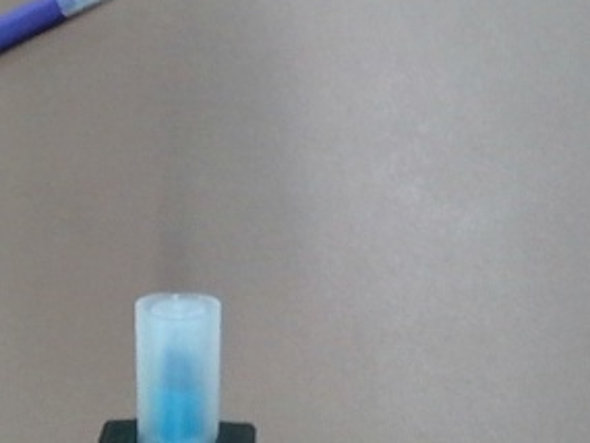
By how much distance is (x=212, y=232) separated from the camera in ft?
1.243

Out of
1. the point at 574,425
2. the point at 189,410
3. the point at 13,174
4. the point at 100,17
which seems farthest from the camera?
the point at 100,17

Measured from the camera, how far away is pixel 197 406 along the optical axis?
0.142 m

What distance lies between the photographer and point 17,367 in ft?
1.175

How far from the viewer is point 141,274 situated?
1.222 feet

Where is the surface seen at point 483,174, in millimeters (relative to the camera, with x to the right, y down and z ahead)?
(88, -22, 386)

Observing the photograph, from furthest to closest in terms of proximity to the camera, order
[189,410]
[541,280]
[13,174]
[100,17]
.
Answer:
[100,17] > [13,174] > [541,280] > [189,410]

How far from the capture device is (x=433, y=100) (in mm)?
401

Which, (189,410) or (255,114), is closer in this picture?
(189,410)

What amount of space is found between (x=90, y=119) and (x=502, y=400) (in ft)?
0.777

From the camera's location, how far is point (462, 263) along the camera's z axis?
0.370m

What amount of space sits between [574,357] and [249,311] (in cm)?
14.1

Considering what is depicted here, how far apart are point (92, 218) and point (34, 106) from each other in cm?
7.3

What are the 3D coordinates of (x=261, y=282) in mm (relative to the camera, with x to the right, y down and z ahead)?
(-16, 28, 369)

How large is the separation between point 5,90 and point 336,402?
0.766ft

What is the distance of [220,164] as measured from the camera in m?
0.392

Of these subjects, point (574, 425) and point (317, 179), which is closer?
point (574, 425)

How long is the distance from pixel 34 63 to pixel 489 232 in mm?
249

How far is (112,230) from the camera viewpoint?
38.1 centimetres

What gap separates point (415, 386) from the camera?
351mm

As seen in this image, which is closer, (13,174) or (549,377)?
(549,377)

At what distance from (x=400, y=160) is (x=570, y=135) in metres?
0.082

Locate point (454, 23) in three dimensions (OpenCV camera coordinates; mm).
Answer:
(82, -103, 417)
